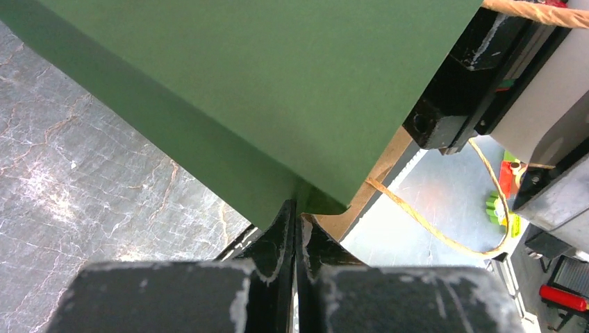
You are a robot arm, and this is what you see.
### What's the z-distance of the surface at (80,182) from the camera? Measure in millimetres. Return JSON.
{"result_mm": 257}

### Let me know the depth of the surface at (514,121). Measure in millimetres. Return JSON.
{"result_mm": 114}

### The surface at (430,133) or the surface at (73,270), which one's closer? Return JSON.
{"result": "surface at (430,133)"}

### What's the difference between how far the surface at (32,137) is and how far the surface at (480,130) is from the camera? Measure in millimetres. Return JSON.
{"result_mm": 110}

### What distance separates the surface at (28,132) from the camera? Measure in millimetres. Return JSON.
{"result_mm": 235}

